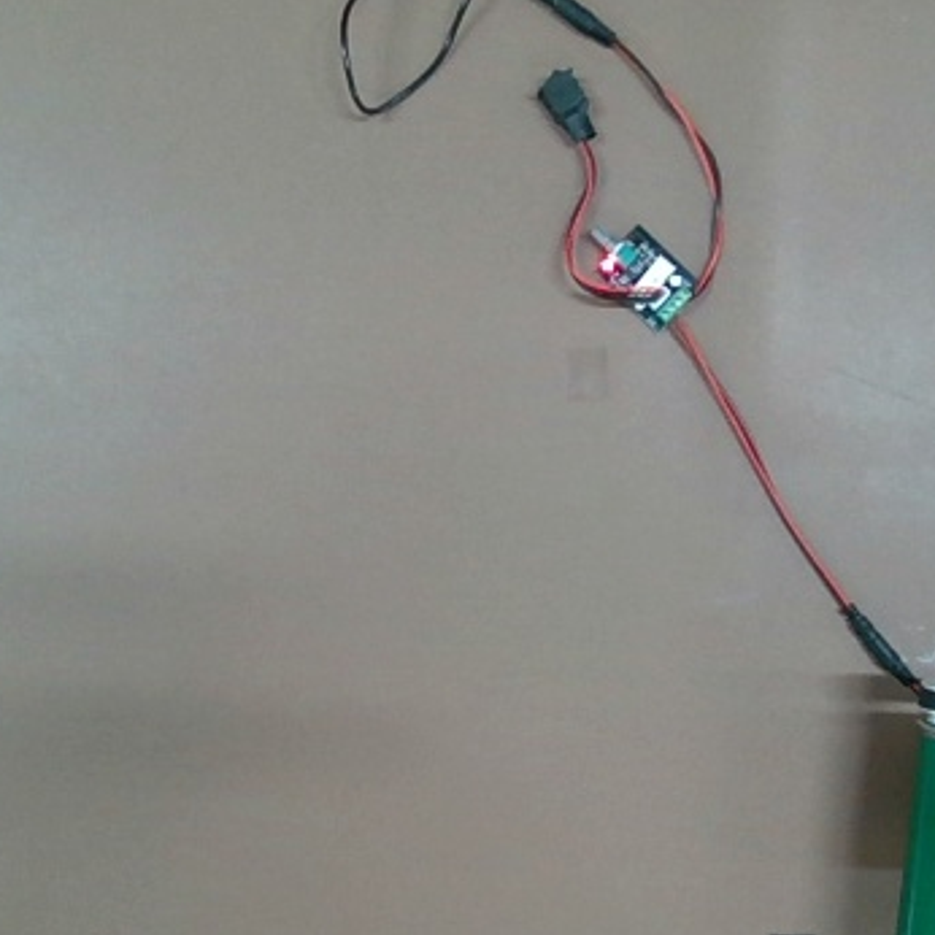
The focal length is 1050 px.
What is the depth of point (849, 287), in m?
0.587
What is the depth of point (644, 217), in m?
0.580
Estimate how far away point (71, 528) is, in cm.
59.4
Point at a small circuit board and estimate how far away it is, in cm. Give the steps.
Pixel: (633, 260)
Edges: (608, 239), (679, 310)
Apparent size = sqrt((679 - 608)^2 + (310 - 239)^2) = 100 px
Physical size ≈ 5.5 cm
Distance from the camera = focal length * physical size / apparent size = 1050 * 5.5 / 100 = 57.8 cm
